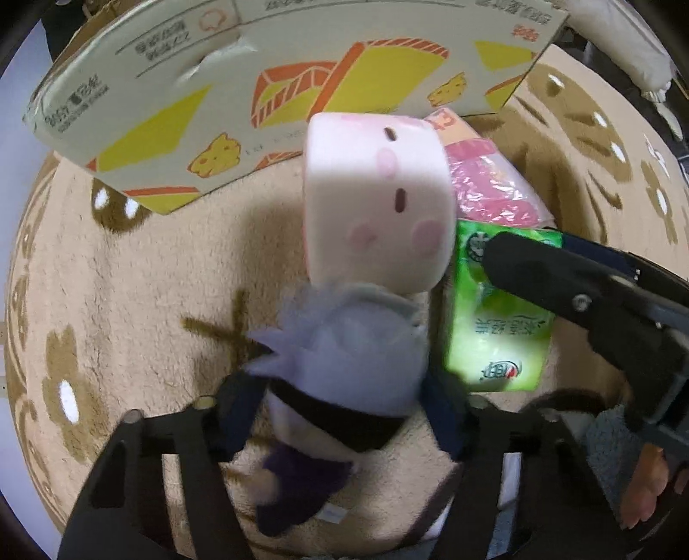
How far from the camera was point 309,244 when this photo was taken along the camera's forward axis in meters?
0.082

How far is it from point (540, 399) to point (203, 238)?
0.209 meters

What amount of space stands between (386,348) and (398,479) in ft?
0.275

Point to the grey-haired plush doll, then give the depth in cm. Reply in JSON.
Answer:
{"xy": [345, 366], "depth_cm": 8.3}

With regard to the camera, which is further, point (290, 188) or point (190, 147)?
point (290, 188)

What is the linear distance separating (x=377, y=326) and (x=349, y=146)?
0.059m

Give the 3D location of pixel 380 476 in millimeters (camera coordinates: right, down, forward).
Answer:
(20, 99, 107)

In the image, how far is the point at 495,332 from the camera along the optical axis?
0.091 m

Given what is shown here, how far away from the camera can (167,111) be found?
60 mm

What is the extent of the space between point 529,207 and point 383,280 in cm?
9.0

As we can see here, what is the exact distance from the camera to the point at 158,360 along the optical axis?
11.3 centimetres

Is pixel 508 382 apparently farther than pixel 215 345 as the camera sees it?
No

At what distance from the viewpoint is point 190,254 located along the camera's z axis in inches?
4.81

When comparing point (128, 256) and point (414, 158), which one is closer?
point (414, 158)

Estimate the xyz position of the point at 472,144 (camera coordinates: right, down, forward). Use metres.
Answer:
(0.068, -0.071, 0.112)

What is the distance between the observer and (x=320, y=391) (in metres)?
0.081

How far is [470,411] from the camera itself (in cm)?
7.0

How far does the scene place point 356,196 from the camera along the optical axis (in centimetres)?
7.5
